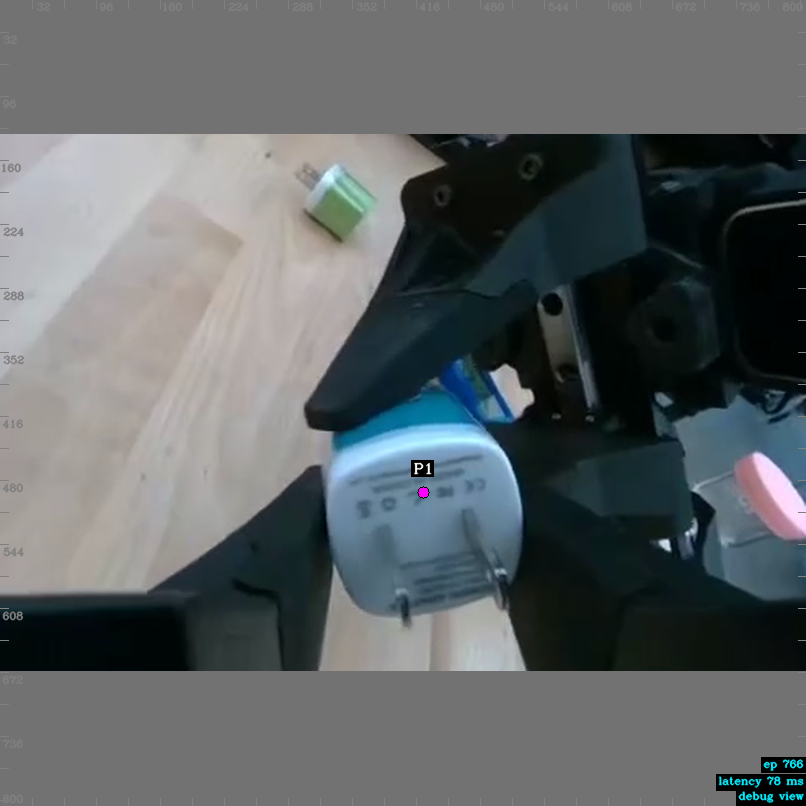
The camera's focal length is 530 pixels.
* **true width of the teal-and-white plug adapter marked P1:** 0.029 meters
